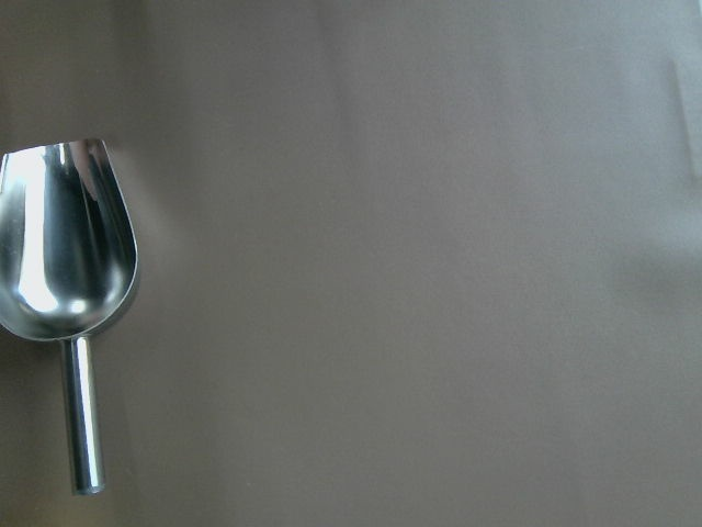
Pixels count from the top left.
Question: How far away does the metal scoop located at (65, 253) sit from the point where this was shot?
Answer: 35.3 centimeters

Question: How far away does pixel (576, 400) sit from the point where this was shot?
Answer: 39.0 centimeters

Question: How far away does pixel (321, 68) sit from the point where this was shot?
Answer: 39.4 centimeters

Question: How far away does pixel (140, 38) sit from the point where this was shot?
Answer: 38.5 centimeters

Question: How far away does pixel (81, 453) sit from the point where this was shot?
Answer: 30.8 centimeters

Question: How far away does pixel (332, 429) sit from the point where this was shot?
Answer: 37.4 centimeters

